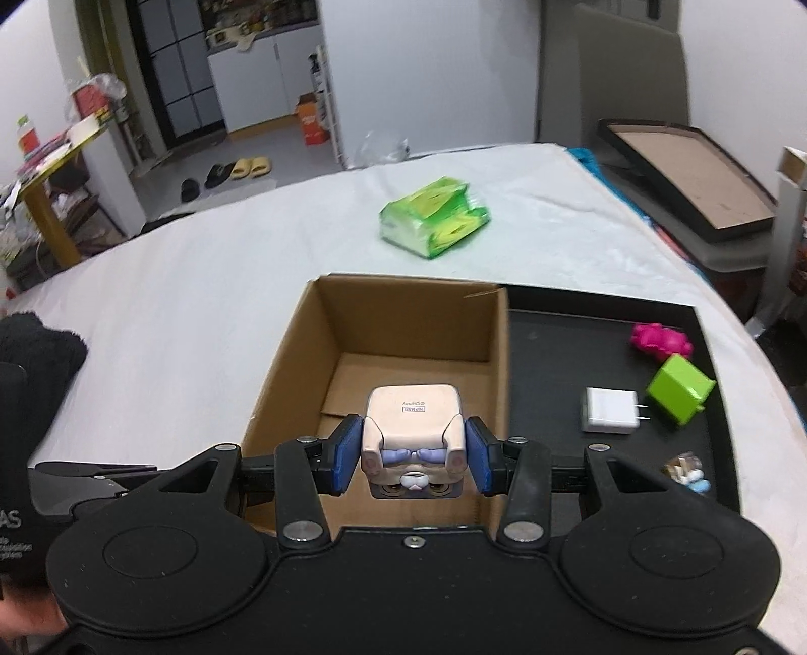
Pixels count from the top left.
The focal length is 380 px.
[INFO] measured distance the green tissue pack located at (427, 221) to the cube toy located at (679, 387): 33 cm.
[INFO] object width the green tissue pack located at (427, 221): 8 cm.
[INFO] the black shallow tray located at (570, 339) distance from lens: 34 cm.
